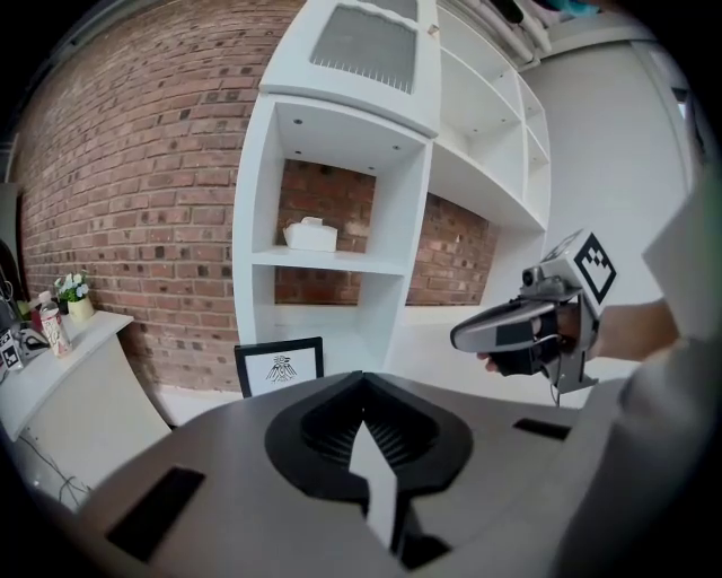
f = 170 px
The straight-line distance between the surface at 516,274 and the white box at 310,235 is 89 centimeters.
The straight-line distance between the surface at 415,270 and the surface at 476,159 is 54 centimeters.
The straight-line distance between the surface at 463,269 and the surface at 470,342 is 81 centimeters.
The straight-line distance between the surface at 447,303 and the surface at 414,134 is 79 centimeters.
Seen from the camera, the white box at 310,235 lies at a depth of 35 centimeters.
